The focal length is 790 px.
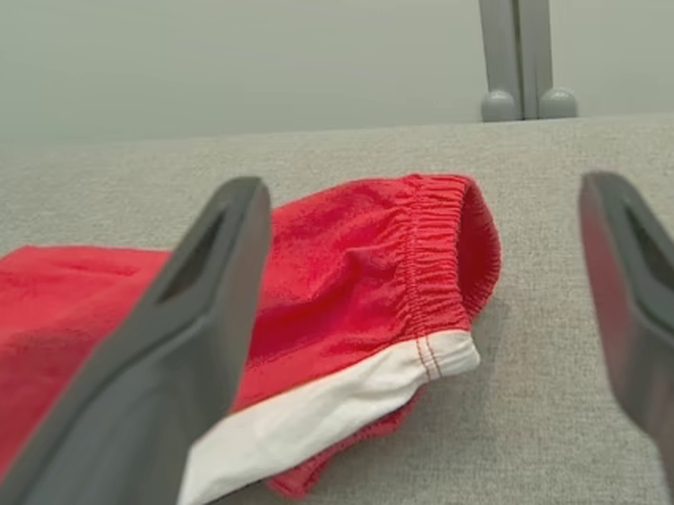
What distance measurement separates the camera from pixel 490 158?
0.475m

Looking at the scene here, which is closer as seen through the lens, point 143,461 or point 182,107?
point 143,461

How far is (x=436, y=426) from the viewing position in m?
0.308

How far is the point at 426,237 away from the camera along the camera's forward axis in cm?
27.8

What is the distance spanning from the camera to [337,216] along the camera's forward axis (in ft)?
0.974

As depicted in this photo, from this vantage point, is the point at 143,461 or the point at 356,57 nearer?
the point at 143,461

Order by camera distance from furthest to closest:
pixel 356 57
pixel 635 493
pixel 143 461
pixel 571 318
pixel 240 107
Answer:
pixel 240 107 → pixel 356 57 → pixel 571 318 → pixel 635 493 → pixel 143 461

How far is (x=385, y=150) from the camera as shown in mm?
510

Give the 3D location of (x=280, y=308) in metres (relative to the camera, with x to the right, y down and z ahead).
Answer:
(-0.019, 0.020, 0.289)

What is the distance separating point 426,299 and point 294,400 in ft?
0.185

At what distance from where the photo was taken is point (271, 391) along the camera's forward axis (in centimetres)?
28.7

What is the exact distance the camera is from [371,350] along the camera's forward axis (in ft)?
0.900

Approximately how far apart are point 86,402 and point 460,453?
0.237 meters

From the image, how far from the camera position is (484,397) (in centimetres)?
31.4

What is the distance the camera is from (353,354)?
27.7 centimetres

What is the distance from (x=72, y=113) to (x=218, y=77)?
222 mm

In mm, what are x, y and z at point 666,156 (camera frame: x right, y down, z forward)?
(192, -55, 439)

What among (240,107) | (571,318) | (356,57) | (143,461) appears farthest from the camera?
(240,107)

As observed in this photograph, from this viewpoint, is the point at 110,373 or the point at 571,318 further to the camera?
the point at 571,318

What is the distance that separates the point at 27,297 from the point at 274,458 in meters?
0.161

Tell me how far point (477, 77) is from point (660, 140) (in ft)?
1.395

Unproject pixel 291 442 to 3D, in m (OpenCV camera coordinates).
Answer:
(-0.014, 0.062, 0.272)

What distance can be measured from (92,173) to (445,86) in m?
0.457
